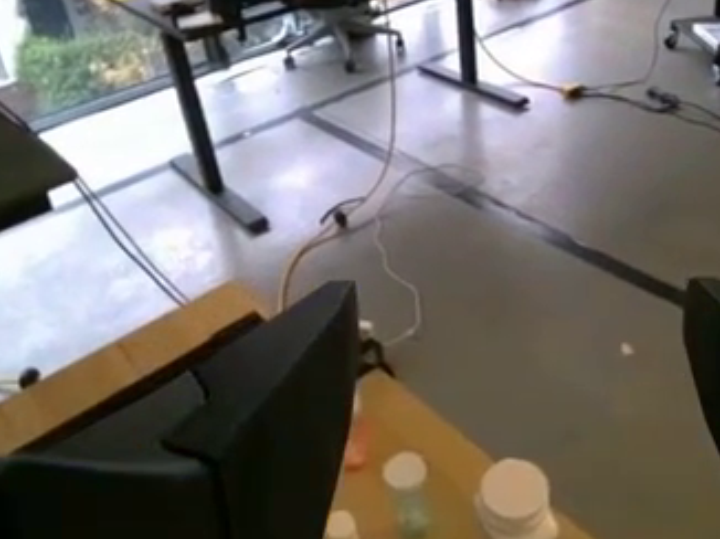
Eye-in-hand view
sideways move to the white cap located at 403,471 (cm)	5.1 to the left
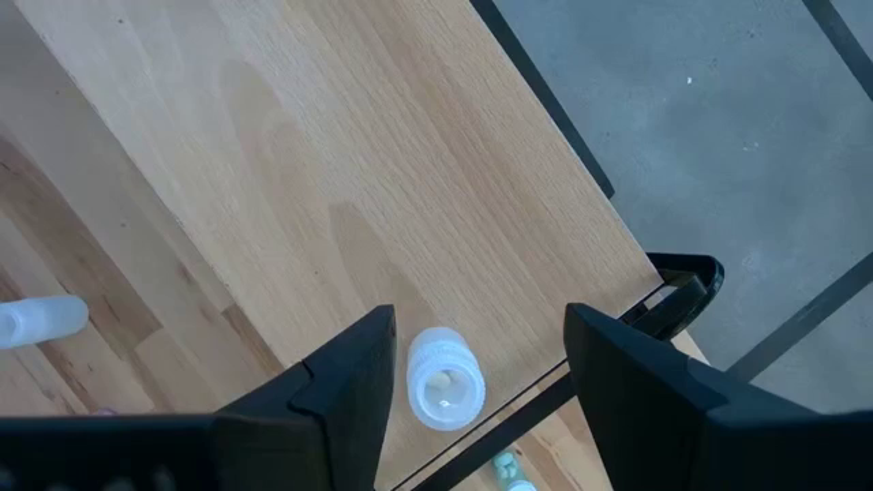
sideways move to the white cap located at 446,401 (cm)	1.0 to the left
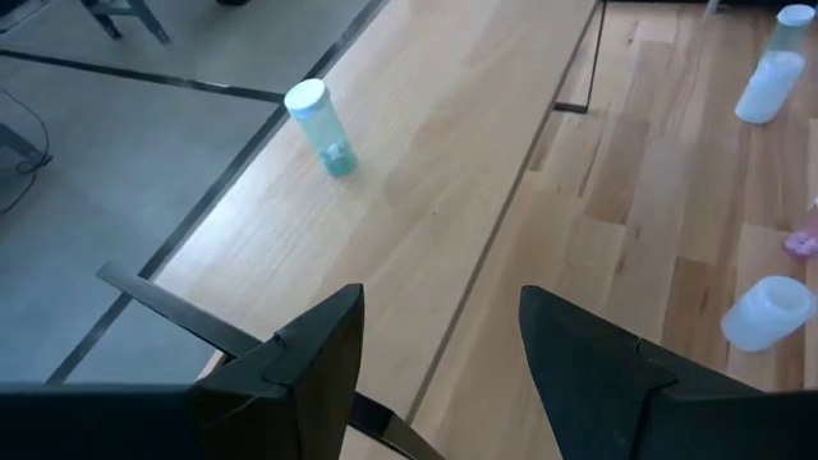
sideways move to the white cap located at 308,95 (cm)	7.1 to the left
